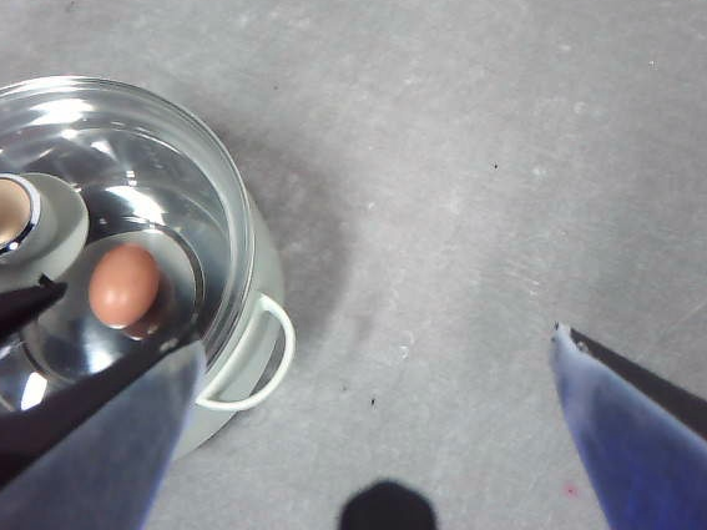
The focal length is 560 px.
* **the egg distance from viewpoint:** 38.3 cm
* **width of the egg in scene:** 4.6 cm
